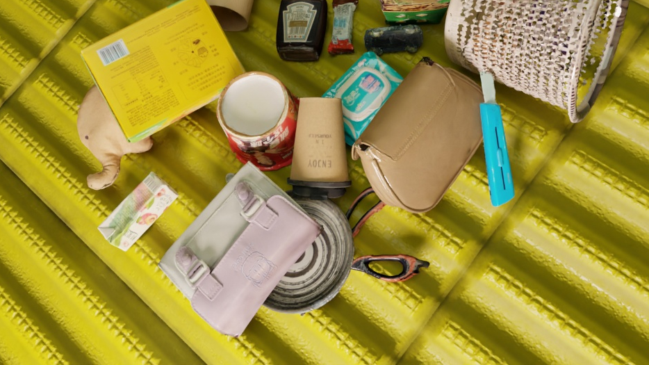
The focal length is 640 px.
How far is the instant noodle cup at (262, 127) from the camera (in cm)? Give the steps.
Edge pixels: (262, 72), (262, 171)
Actual size across the view ≈ 15.0 cm
Size in pixels = 171 − 72 = 99 px
Distance = focal length × actual size / size in pixels = 640 × 15.0 / 99 = 97.0 cm
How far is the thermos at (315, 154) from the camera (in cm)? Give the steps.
Edge pixels: (319, 97), (318, 198)
Actual size across the view ≈ 14.5 cm
Size in pixels = √((319 − 318)² + (198 − 97)²) = 101 px
Distance = focal length × actual size / size in pixels = 640 × 14.5 / 101 = 91.9 cm
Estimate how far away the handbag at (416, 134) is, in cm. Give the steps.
Edge pixels: (469, 77), (378, 196)
Actual size across the view ≈ 20.7 cm
Size in pixels = √((469 − 378)² + (196 − 77)²) = 150 px
Distance = focal length × actual size / size in pixels = 640 × 20.7 / 150 = 88.3 cm
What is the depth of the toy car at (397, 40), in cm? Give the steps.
Edge pixels: (364, 41), (423, 37)
Actual size across the view ≈ 9.2 cm
Size in pixels = √((423 − 364)² + (41 − 37)²) = 59 px
Distance = focal length × actual size / size in pixels = 640 × 9.2 / 59 = 99.8 cm
